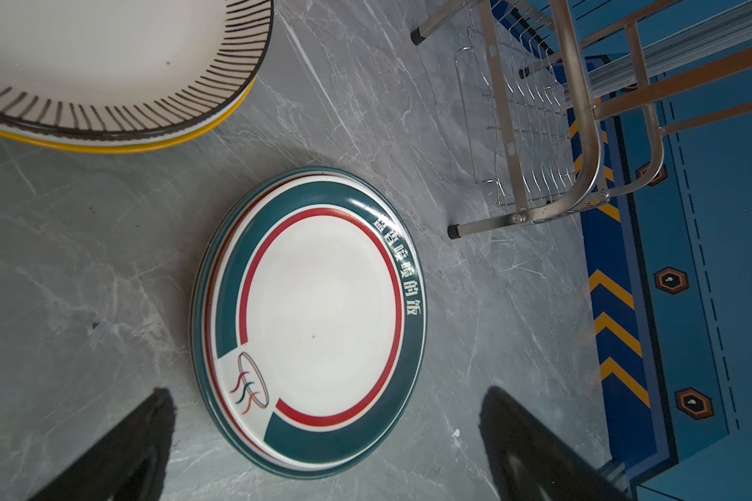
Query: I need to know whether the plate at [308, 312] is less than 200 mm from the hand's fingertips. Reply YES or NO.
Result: YES
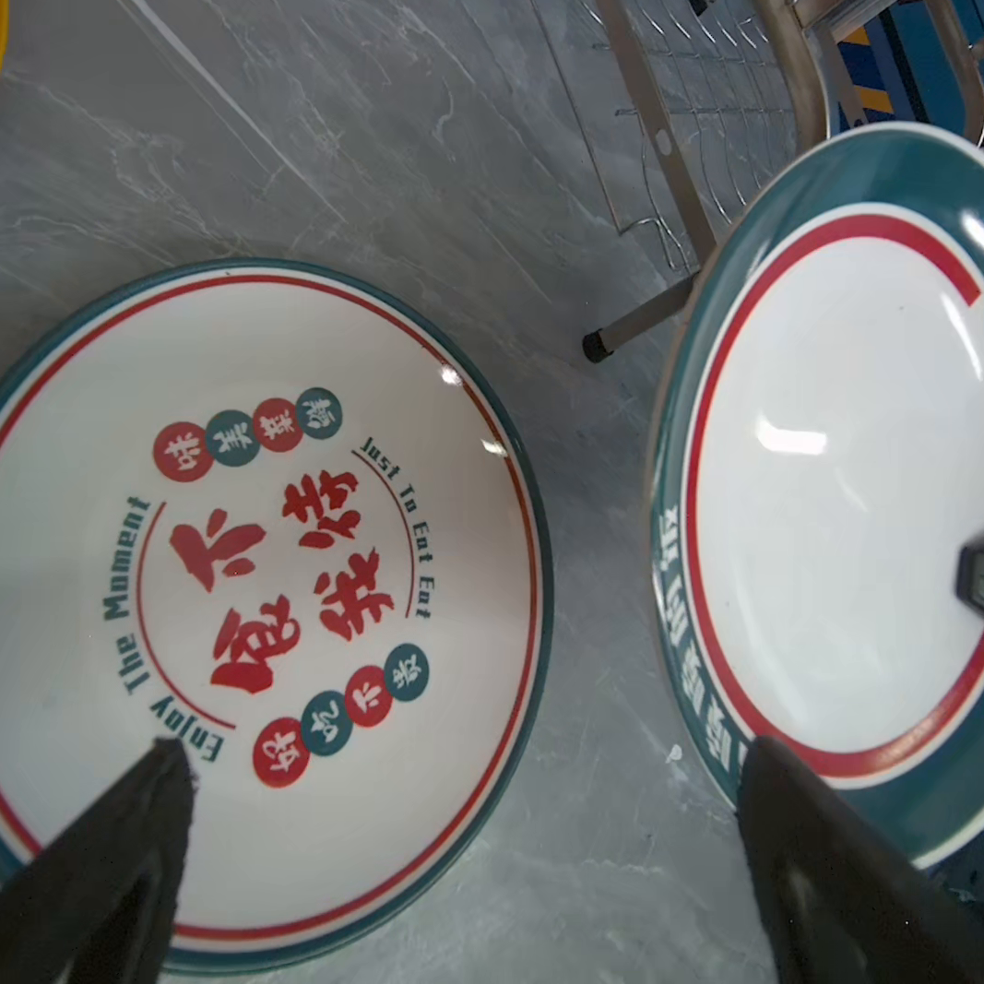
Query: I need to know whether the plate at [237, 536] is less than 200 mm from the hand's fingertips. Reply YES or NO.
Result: YES
